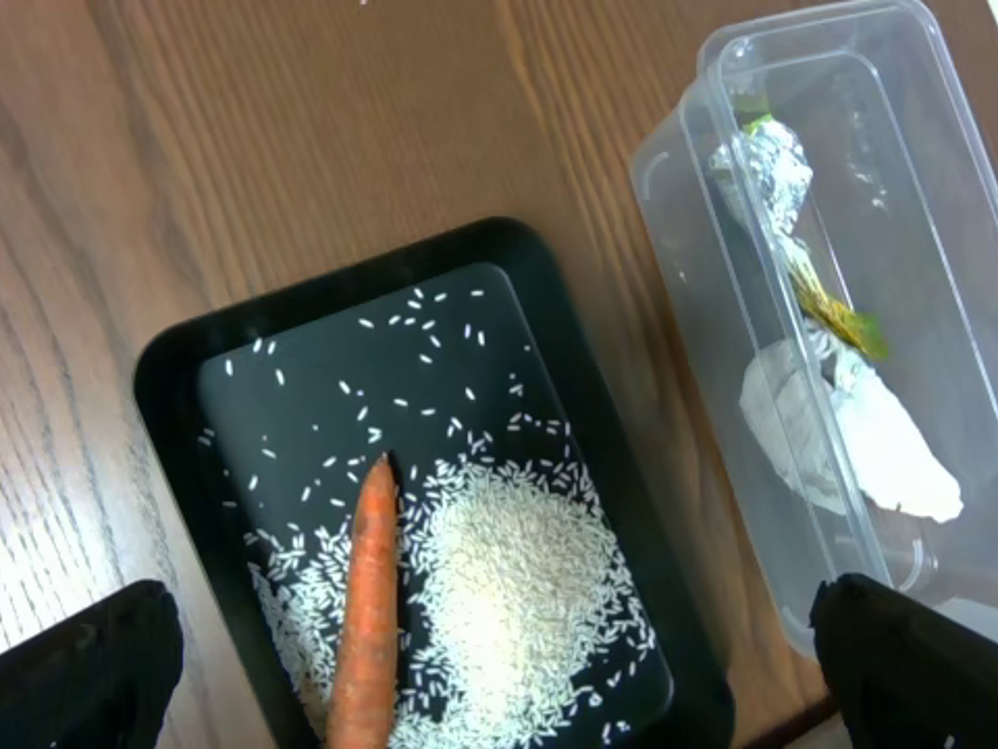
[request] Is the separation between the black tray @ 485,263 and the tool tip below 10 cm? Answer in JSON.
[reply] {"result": false}
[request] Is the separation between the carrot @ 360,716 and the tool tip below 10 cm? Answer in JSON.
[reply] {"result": false}
